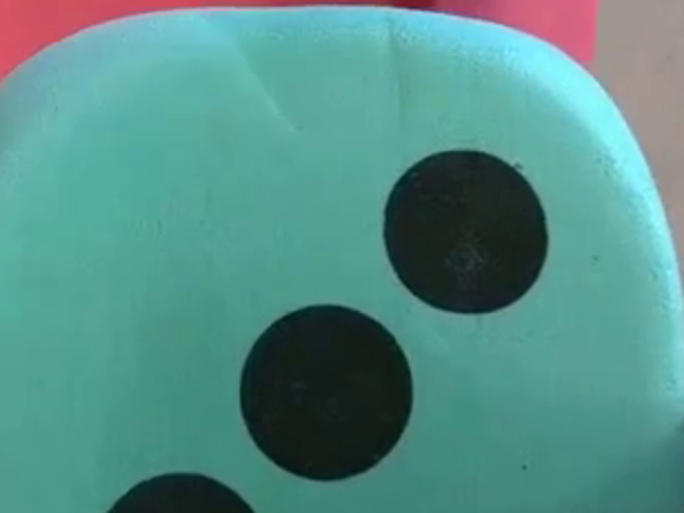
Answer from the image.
Question: Are the camera and the point at (29, 371) separated by more than 4 cm?
Answer: Yep.

Question: the camera and the point at (416, 69) less than 17 cm apart?
Answer: Yep.

Question: Any idea how far the point at (87, 431) is from the point at (29, 371)?
Answer: Approximately 0.8 cm.

Question: What's the distance to the point at (551, 69) from the camera position?
Answer: Approximately 7.5 cm.

Question: Estimate how far from the lens the point at (465, 205) is.
Answer: Approximately 7.3 cm.

Question: Give an estimate of the distance between the point at (554, 389) and the point at (465, 205).
Answer: Approximately 2.1 cm.

Question: For the log: distance between the point at (416, 69) and the point at (551, 69)?
Answer: Approximately 1.4 cm.

Question: depth of the point at (87, 431)
Answer: Approximately 6.7 cm.

